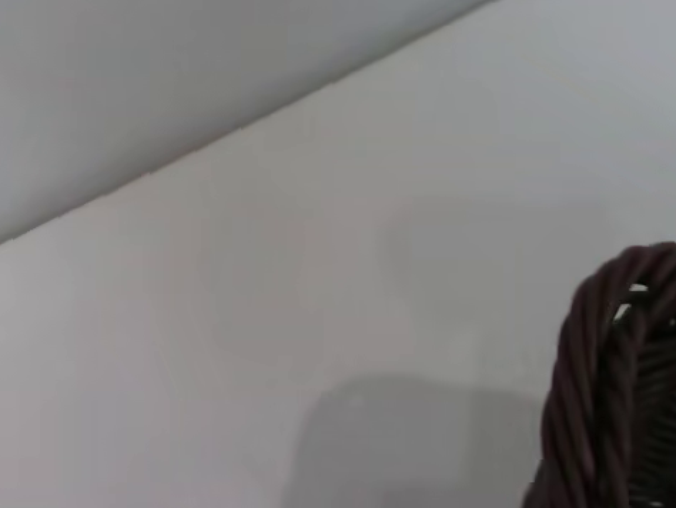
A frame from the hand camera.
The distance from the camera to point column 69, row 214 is 13.8 inches.
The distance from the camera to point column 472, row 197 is 15.0 inches.
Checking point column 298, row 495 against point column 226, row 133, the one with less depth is point column 298, row 495.
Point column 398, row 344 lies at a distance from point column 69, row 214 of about 5.6 inches.
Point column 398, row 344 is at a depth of 13.1 inches.
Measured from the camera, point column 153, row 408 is 12.1 inches away.
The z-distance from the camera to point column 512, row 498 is 11.9 inches.
